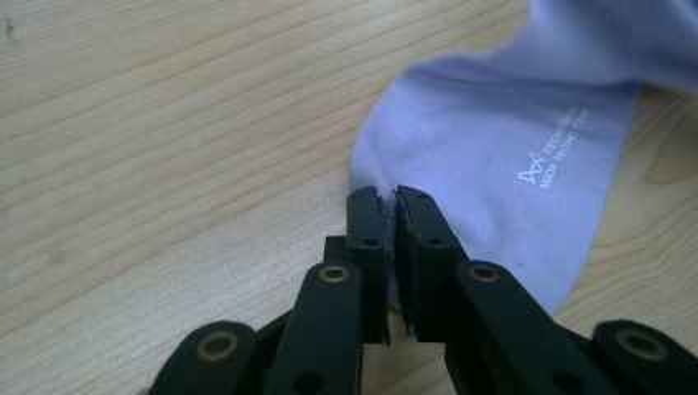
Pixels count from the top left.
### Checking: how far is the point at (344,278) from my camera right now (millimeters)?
68 millimeters

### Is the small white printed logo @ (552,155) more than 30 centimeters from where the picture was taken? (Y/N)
N

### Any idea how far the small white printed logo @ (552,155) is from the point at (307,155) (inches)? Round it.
3 inches

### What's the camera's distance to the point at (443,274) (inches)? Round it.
3 inches

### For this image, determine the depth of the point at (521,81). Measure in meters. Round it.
0.13 meters

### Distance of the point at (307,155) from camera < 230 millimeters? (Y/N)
Y

